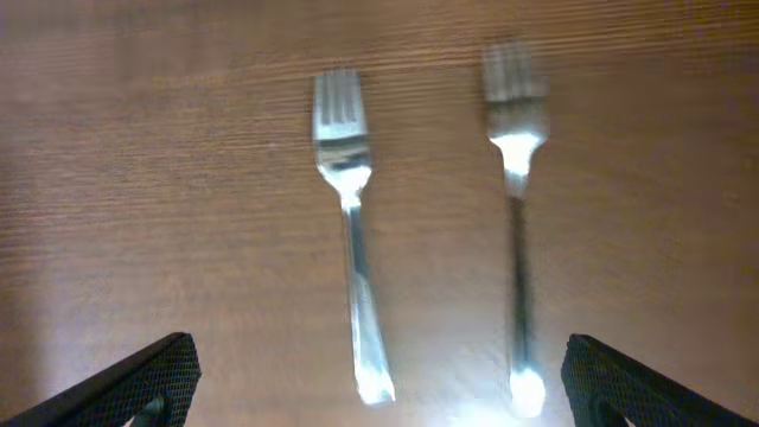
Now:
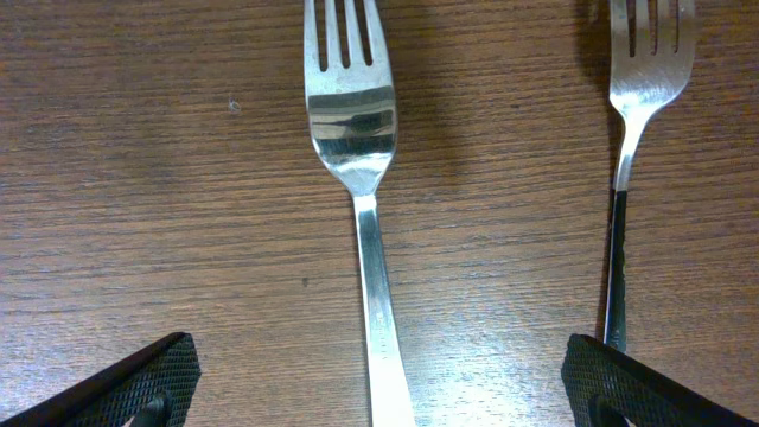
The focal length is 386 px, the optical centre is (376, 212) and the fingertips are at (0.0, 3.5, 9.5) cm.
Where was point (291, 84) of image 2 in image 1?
[307, 133]
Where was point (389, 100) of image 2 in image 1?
[365, 140]
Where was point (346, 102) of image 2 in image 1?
[340, 142]
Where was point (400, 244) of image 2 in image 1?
[374, 232]
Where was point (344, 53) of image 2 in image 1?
[339, 115]
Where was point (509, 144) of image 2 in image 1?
[439, 168]
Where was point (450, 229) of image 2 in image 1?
[406, 223]
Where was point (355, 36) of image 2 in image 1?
[345, 106]
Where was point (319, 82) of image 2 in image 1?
[323, 131]
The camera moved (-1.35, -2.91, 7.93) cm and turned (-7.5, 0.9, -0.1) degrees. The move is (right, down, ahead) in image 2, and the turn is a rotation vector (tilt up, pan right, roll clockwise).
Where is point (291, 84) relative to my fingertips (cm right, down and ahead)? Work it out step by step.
Match in image 1: (307, 133)
Lens distortion: small
Corrected for the turn = (307, 133) rotated by (7.5, -0.9, 0.1) degrees = (298, 78)
Disparity in x = 298 - 291 = 7 px, too small to triangulate
Depth by eye ~ 12.7 cm
Right of the camera = (x - centre x) * depth / focal length = (291 - 376) * 12.7 / 386 = -2.8 cm
Down from the camera = (y - centre y) * depth / focal length = (84 - 212) * 12.7 / 386 = -4.2 cm
From the fingertips = (right, down, depth) - fingertips = (-2.8, -4.2, 12.7) - (0.0, 3.5, 9.5) = (-2.8, -7.7, 3.2) cm
Would closing now pinch that exact spot? no
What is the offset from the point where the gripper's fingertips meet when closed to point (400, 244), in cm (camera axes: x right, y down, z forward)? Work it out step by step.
Match in image 1: (374, 232)
Lens distortion: small
Corrected for the turn = (374, 232) rotated by (7.5, -0.9, 0.1) degrees = (368, 181)
Disparity in y = 181 - 244 = -63 px
Pixels from centre = 181 - 212 = -31 px
Depth = (focal length * move down - pixels from centre * move ahead) / disparity = (386 * (-2.91) - (-31) * 7.93) / (-63) = (-1123.26 - (-245.83)) / (-63) = -877.43 / (-63) = 13.9 cm
Right of the camera = (x - centre x) * depth / focal length = (400 - 376) * 13.9 / 386 = 0.9 cm
Down from the camera = (y - centre y) * depth / focal length = (244 - 212) * 13.9 / 386 = 1.2 cm
From the fingertips = (right, down, depth) - fingertips = (0.9, 1.2, 13.9) - (0.0, 3.5, 9.5) = (0.9, -2.3, 4.4) cm
Would closing now pinch that exact spot? no
